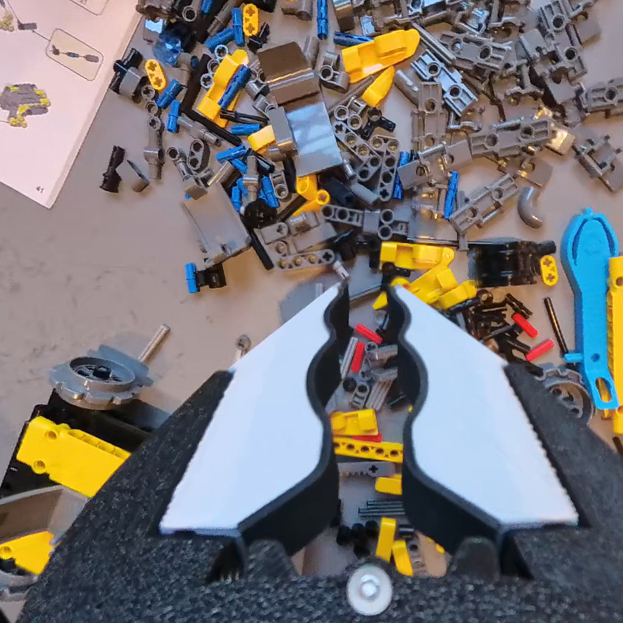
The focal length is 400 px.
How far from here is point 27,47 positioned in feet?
0.81

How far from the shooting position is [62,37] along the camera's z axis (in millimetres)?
243

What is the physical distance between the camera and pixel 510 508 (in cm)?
6.0

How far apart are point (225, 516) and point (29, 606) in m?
0.03

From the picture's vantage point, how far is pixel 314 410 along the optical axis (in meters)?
0.08

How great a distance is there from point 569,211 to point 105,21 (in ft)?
0.86

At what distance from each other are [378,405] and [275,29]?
0.20 meters

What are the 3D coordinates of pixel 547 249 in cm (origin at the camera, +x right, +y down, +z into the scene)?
(12.1, -3.1, 19.2)

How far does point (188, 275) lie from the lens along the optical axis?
0.23 metres

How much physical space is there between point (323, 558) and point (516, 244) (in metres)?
0.20

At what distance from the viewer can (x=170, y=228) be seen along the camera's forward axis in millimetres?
238

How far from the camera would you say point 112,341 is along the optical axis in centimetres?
24.7

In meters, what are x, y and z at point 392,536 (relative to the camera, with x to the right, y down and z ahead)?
(0.045, 0.125, 0.212)

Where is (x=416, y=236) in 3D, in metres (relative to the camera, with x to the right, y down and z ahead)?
(0.057, -0.039, 0.209)

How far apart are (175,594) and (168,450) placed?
2.7 centimetres

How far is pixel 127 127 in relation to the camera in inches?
9.44

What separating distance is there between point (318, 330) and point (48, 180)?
0.21m

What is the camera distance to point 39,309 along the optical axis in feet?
0.84
